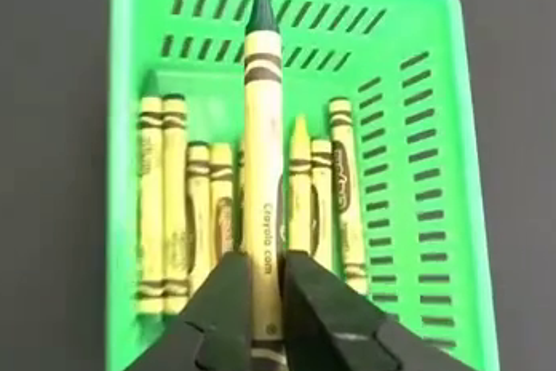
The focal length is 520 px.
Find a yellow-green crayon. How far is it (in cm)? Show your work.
Pixel: (149, 120)
Edge pixels: (149, 314), (152, 74)
Size in pixels = sqrt((152 - 149)**2 + (314 - 74)**2) = 240 px
Physical size ~ 8.7 cm
Distance = focal length * physical size / size in pixels = 520 * 8.7 / 240 = 18.9 cm
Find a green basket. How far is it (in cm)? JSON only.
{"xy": [369, 24], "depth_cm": 18.1}
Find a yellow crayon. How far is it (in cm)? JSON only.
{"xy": [344, 167], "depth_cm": 20.0}
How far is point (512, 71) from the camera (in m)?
0.249
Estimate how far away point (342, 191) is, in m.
0.199
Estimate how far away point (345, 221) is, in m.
0.196
